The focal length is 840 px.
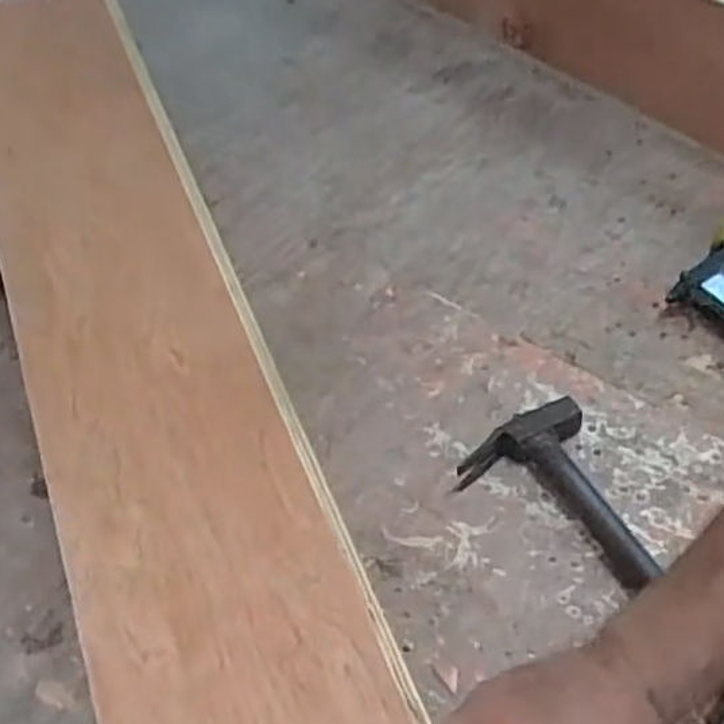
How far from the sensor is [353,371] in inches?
31.54

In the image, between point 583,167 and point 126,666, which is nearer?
point 126,666

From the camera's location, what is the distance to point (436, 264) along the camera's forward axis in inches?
34.96

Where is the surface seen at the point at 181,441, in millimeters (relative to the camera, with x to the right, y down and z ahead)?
(-118, 54, 562)

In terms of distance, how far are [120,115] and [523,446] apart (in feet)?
1.566

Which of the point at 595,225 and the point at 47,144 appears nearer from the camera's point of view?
the point at 47,144

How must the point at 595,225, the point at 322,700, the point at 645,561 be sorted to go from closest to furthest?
the point at 322,700 → the point at 645,561 → the point at 595,225

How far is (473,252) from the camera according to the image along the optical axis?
89.5 cm

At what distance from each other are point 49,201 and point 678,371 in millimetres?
569

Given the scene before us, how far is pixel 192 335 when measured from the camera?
61.6cm

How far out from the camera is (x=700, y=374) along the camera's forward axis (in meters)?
0.762

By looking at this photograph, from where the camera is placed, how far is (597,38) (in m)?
0.943

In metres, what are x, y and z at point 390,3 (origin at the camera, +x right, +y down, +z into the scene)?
(0.044, -0.483, 1.228)

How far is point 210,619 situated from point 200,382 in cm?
17.8

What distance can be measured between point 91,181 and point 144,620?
1.399ft

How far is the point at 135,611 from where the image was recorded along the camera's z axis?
1.582ft

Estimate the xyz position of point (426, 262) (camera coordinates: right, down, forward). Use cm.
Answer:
(7.0, -10.0, 89.1)

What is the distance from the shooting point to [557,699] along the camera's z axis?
36.6 cm

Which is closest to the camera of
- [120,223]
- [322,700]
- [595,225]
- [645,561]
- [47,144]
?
[322,700]

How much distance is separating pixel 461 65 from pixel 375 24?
0.163 m

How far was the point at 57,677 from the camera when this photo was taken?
2.056 ft

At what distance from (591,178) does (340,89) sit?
0.331 metres

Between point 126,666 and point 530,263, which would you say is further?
point 530,263
